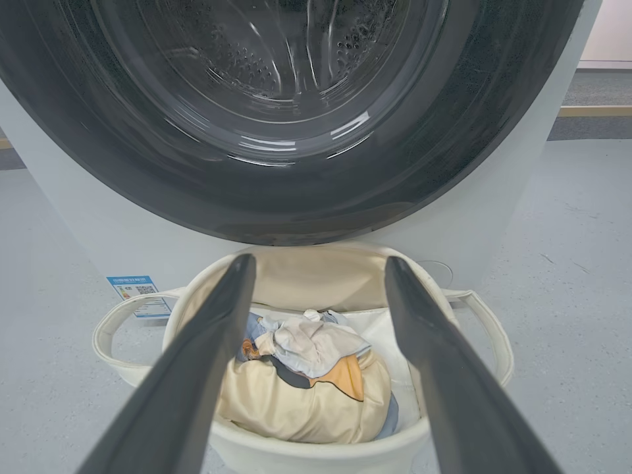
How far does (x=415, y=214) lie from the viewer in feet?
1.411

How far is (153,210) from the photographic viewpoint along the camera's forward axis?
1.233 ft

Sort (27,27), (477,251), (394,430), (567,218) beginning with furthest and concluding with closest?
(567,218)
(477,251)
(394,430)
(27,27)

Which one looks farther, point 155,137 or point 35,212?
point 35,212

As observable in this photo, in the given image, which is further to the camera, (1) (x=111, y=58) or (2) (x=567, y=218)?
(2) (x=567, y=218)

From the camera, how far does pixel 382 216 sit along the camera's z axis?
36.9cm

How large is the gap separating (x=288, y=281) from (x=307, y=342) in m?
0.121

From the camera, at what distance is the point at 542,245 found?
2.324 feet

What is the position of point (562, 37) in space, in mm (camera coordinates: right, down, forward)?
(197, -160, 239)

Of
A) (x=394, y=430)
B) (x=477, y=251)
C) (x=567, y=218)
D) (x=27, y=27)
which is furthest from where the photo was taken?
(x=567, y=218)

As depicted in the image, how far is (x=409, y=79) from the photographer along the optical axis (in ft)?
1.042

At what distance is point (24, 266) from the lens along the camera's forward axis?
0.769 metres

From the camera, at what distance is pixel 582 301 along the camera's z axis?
59.2 centimetres

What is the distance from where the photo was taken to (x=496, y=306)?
0.599m

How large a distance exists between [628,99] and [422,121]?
1.285m

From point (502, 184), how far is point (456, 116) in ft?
0.501

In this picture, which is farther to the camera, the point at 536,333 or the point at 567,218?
the point at 567,218

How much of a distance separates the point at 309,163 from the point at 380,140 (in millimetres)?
81

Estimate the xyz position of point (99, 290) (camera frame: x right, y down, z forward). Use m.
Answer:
(-0.456, 0.113, 0.691)

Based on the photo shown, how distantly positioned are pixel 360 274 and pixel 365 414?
182mm

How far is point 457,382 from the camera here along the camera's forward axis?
0.065 metres

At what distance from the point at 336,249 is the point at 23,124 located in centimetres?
37.9

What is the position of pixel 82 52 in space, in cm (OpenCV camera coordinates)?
(-21.0, -16.6, 28.6)
